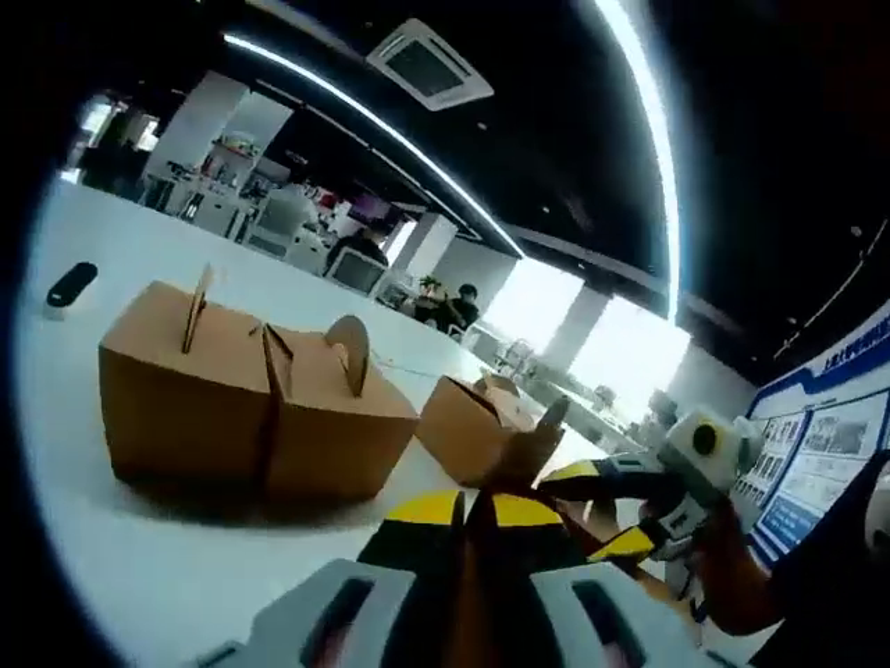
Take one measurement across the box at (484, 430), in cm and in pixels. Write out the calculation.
True size ~ 15.1 cm
Edge pixels: (423, 411), (552, 452)
Size in the image = sqrt((552 - 423)**2 + (452 - 411)**2) = 135 px
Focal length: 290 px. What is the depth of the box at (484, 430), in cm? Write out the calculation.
Distance = focal length * true size / size in the image = 290 * 15.1 / 135 = 32.4 cm
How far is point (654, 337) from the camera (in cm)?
388.7
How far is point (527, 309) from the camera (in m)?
5.018
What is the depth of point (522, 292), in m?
5.123
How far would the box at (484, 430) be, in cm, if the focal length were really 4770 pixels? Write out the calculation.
Distance = focal length * true size / size in the image = 4770 * 15.1 / 135 = 533.5 cm
